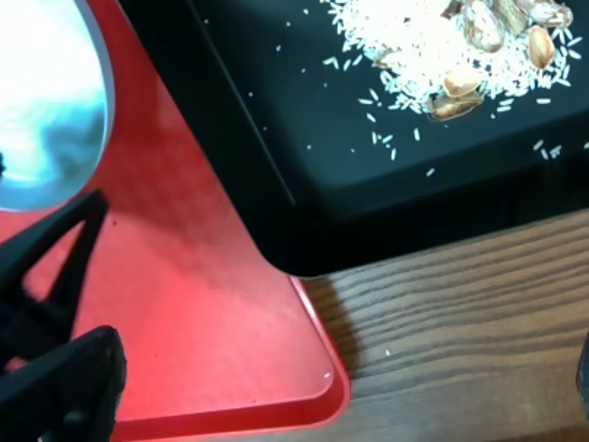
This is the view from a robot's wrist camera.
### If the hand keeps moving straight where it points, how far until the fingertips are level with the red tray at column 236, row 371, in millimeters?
189 mm.

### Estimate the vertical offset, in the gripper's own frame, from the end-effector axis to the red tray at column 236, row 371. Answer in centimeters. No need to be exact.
You'd move 21 cm down.

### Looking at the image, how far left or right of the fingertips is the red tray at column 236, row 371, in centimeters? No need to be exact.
For the red tray at column 236, row 371: 9 cm left.

